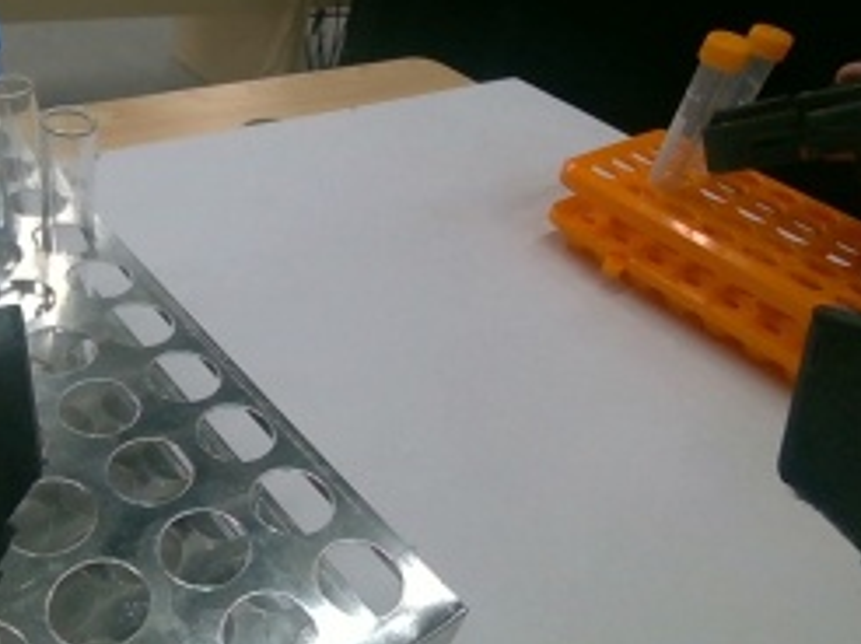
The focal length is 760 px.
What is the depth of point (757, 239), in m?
0.382
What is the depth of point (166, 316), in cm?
21.5
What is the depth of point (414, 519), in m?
0.267
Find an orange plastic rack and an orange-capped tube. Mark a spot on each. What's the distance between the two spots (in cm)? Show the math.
Orange plastic rack: pixel (747, 257), depth ≈ 36.8 cm
Orange-capped tube: pixel (712, 85), depth ≈ 36.7 cm
Gap in the image plane ≈ 8.5 cm
Depth gap = 36.8 − 36.7 = 0.1 cm
Straight-line distance = √(gap in the image plane² + depth gap²) = √(8.5² + 0.1²) = 8.5 cm
